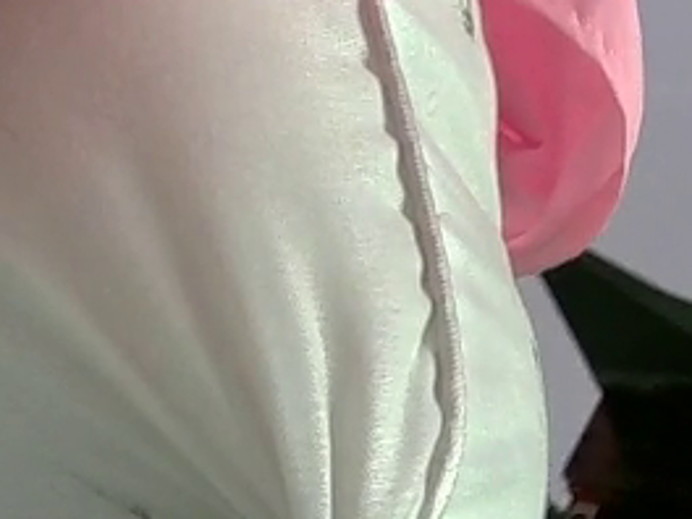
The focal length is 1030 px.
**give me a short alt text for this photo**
close-up of pale satiny fabric with a corded seam, with something pink behind it.

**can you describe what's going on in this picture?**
a pale, slightly shiny fabric item with soft folds and a raised corded seam fills most of the view. something pink and rounded pokes out behind it at the upper right. past that there's a plain greyish background and some dark shapes in the lower right.

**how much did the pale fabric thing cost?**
can't tell, there's nothing in the photo that shows its price.

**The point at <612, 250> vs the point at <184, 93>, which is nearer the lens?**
The point at <184, 93> is closest.

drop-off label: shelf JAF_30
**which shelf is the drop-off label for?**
it's for shelf JAF_30.

